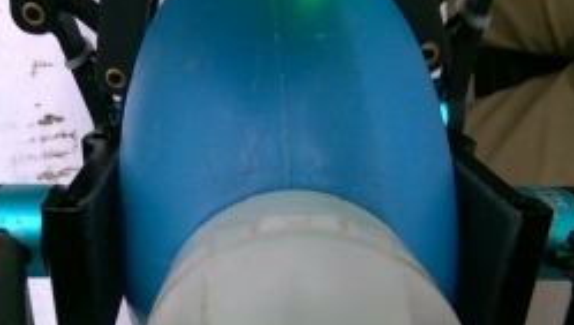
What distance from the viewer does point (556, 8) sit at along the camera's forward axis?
0.437m

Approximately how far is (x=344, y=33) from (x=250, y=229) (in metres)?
0.034

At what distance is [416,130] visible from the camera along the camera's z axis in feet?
0.267

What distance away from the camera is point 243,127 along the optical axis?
0.234ft

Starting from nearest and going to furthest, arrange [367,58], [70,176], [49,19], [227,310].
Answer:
[227,310] < [367,58] < [49,19] < [70,176]

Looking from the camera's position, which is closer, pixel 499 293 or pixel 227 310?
pixel 227 310

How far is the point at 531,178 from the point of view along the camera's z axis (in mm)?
426

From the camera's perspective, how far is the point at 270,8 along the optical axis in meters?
0.074

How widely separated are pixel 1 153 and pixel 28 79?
5.0cm

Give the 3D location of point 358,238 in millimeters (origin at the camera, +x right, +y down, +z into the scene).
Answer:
(8, 9, 62)

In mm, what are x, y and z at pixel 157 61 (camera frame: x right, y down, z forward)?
(-21, -16, 77)

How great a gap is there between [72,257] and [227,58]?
0.125 feet

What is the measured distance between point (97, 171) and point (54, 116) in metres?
0.237

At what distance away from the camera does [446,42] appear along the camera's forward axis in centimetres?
12.2

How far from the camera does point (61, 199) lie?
0.243 ft

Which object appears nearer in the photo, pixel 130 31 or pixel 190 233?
pixel 190 233

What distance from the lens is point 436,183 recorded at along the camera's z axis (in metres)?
0.084

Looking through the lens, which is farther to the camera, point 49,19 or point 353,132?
point 49,19

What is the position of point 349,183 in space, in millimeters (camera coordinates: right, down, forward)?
(9, 3, 73)

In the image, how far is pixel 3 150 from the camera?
293 mm

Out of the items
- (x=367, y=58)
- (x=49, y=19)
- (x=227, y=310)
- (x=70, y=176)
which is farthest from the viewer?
(x=70, y=176)

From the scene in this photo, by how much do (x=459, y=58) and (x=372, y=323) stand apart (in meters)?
0.093
